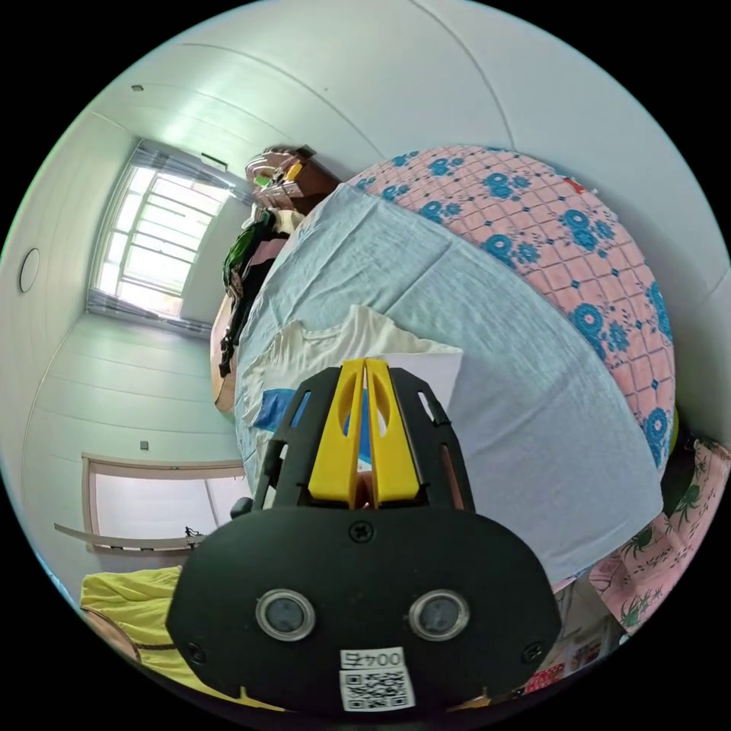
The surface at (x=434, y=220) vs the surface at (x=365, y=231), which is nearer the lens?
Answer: Should be the surface at (x=434, y=220).
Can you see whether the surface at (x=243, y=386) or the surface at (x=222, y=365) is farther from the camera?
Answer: My answer is the surface at (x=222, y=365).
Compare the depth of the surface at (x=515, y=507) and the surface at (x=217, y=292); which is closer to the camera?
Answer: The nearer one is the surface at (x=515, y=507).
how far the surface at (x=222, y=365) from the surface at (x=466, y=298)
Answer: Close to 216.8 cm.
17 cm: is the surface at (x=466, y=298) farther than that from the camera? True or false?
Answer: True.
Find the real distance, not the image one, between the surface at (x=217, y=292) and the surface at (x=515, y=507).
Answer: Around 378.8 cm.
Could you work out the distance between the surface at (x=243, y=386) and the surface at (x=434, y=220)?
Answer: Estimated: 90.0 cm.
